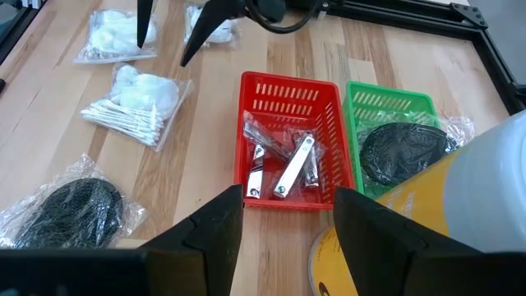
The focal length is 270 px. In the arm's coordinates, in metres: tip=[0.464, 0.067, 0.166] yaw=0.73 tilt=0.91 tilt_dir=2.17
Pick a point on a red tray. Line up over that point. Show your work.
Red tray: pixel (289, 140)
Where the gripper would land: (244, 259)
Error right in the picture: about 0.050 m
Error up in the picture: about 0.138 m
Picture right, in the arm's axes = (cos(yaw), sin(yaw)) = (cos(0.73), sin(0.73)) = (0.745, 0.667)
Picture up, in the arm's axes = (-sin(yaw), cos(yaw)) = (-0.667, 0.745)
Move = error right * picture right + error up * picture up = 0.050 * (0.745, 0.667) + 0.138 * (-0.667, 0.745) = (-0.055, 0.136) m
Goal = tip + move = (0.464, 0.067) + (-0.055, 0.136) = (0.409, 0.203) m
Distance to move = sqrt((-0.055)^2 + 0.136^2) = 0.147 m
Lined up already (within 0.02 m)? 0.147 >= 0.02, so no
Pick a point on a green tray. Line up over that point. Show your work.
Green tray: pixel (394, 111)
Where the gripper would land: (244, 259)
Error right in the picture: about 0.184 m
Error up in the picture: about 0.179 m
Picture right, in the arm's axes = (cos(yaw), sin(yaw)) = (cos(0.73), sin(0.73)) = (0.745, 0.667)
Picture up, in the arm's axes = (-sin(yaw), cos(yaw)) = (-0.667, 0.745)
Move = error right * picture right + error up * picture up = 0.184 * (0.745, 0.667) + 0.179 * (-0.667, 0.745) = (0.018, 0.256) m
Goal = tip + move = (0.464, 0.067) + (0.018, 0.256) = (0.482, 0.323) m
Distance to move = sqrt(0.018^2 + 0.256^2) = 0.257 m
Lined up already (within 0.02 m)? 0.257 >= 0.02, so no
